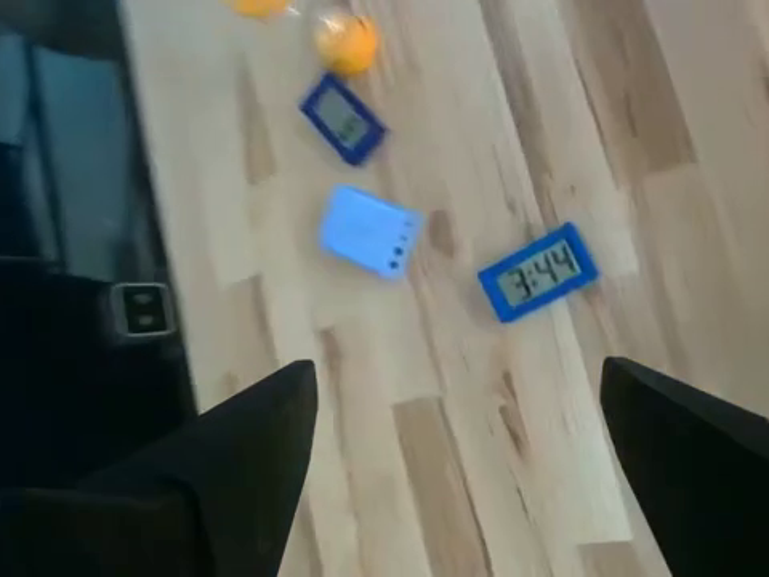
fingertip plane to the grey digit display at (550,266) (m) = 0.19
the grey digit display at (550,266) lateral displacement (m; count right as positive) = 0.06
